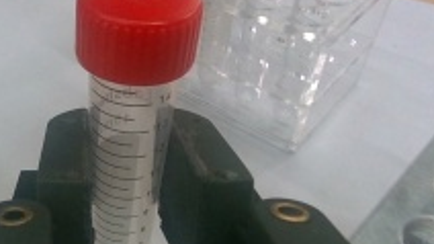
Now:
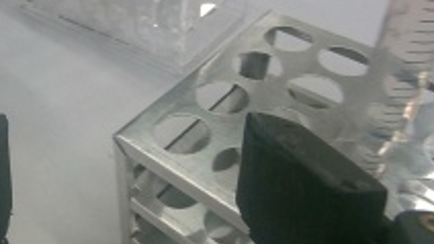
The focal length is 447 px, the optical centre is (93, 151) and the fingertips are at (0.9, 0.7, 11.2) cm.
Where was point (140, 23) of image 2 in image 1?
[241, 88]
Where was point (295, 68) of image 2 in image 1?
out of view
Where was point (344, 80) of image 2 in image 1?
out of view
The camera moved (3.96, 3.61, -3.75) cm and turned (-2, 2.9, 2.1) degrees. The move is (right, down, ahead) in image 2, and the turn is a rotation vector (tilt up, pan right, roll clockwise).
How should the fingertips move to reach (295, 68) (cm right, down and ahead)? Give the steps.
Match in image 1: out of view, so can't triangulate
Depth ~ 16.7 cm
Right of the camera = (x - centre x) * depth / focal length = (295 - 93) * 16.7 / 447 = 7.5 cm
Down from the camera = (y - centre y) * depth / focal length = (68 - 151) * 16.7 / 447 = -3.1 cm
Offset = (right, down, depth) - fingertips = (7.5, -3.1, 16.7) - (0.9, 0.7, 11.2) = (6.6, -3.8, 5.5) cm
Would closing now pinch that exact spot? no
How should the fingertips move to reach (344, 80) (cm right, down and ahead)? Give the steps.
Match in image 1: out of view, so can't triangulate
Depth ~ 15.9 cm
Right of the camera = (x - centre x) * depth / focal length = (344 - 93) * 15.9 / 447 = 8.9 cm
Down from the camera = (y - centre y) * depth / focal length = (80 - 151) * 15.9 / 447 = -2.5 cm
Offset = (right, down, depth) - fingertips = (8.9, -2.5, 15.9) - (0.9, 0.7, 11.2) = (8.0, -3.2, 4.7) cm
Would closing now pinch that exact spot? no
